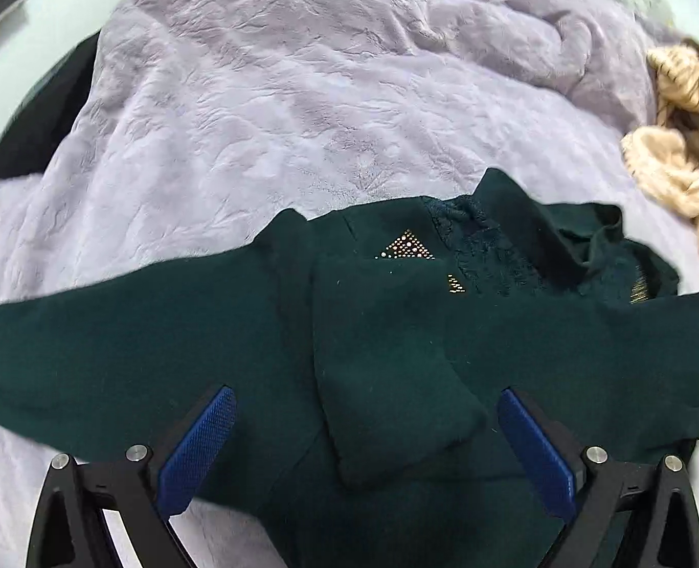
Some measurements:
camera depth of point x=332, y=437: 5 inches.
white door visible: No.
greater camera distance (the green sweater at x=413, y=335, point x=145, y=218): Point x=145, y=218.
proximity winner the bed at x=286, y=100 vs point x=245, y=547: Point x=245, y=547.
